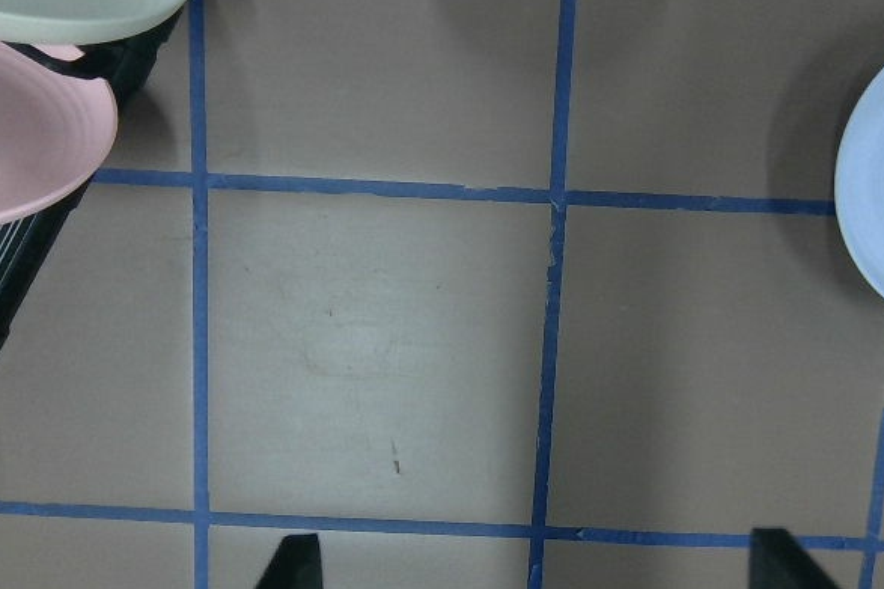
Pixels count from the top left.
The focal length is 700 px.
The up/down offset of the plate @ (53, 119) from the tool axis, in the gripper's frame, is 13.3 centimetres up.
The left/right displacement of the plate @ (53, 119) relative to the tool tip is 27.1 centimetres to the left.
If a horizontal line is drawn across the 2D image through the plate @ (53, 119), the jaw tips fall below it.
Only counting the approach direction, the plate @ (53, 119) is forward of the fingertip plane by 27.7 centimetres.
